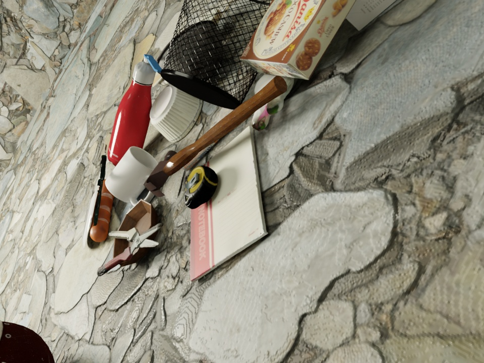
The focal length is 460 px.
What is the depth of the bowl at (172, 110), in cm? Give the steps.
Endpoints: (190, 95), (167, 140)
True span ≈ 10.2 cm
Span in the image = √((190 − 167)² + (140 − 95)²) = 51 px
Distance = focal length × true span ÷ span in the image = 460 × 10.2 ÷ 51 = 92.0 cm
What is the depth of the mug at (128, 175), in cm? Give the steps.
Endpoints: (143, 149), (117, 198)
True span ≈ 11.2 cm
Span in the image = √((143 − 117)² + (198 − 149)²) = 55 px
Distance = focal length × true span ÷ span in the image = 460 × 11.2 ÷ 55 = 93.7 cm
